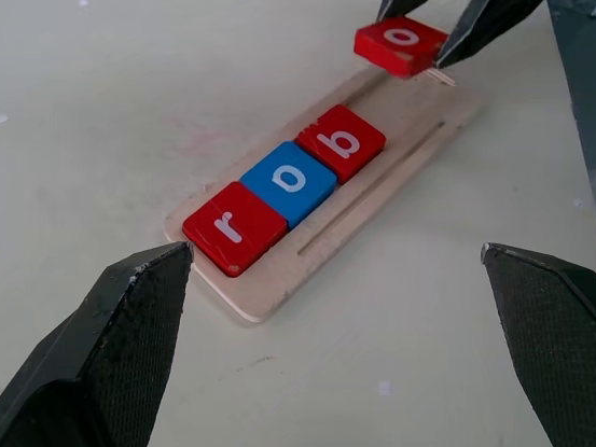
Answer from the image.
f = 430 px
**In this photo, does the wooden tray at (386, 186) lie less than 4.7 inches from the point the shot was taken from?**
No

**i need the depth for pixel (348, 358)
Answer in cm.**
15.9 centimetres

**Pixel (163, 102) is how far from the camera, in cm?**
21.7 centimetres

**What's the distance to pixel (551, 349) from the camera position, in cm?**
7.7 centimetres

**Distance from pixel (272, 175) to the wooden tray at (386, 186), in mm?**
53 millimetres

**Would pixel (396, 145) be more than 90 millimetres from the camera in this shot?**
Yes

